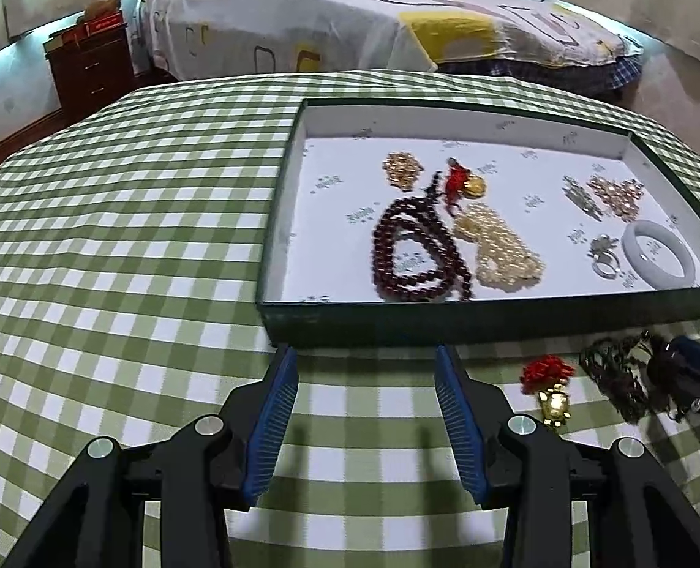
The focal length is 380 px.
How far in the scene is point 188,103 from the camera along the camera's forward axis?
1.182ft

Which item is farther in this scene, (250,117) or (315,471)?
(250,117)

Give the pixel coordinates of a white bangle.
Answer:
(658,254)

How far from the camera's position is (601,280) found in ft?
0.648

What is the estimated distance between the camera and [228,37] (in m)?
0.797

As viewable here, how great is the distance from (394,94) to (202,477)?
39.0 cm

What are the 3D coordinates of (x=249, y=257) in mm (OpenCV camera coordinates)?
(-57, -14, 210)

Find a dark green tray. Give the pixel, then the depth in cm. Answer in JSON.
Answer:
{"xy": [490, 319], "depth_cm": 15.4}

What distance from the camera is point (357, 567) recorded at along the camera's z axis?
0.110 m

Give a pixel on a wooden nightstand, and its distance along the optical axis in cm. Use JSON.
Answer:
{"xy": [89, 59], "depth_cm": 129.8}

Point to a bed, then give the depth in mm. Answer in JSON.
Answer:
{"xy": [367, 19], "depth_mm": 470}

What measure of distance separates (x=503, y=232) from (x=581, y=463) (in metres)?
0.167

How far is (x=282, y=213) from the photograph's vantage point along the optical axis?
0.201 m

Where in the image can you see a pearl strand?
(505, 254)

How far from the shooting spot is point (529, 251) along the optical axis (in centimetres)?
20.3

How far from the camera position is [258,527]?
119 millimetres

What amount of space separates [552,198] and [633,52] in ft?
4.935

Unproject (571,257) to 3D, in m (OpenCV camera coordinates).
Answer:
(0.140, -0.015, 0.210)

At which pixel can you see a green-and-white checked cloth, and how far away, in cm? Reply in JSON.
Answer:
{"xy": [92, 264], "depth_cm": 20.6}

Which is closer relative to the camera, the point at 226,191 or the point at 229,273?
the point at 229,273

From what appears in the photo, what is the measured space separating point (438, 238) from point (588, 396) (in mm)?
120

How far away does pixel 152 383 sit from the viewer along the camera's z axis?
157mm

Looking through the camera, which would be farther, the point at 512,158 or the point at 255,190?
the point at 512,158
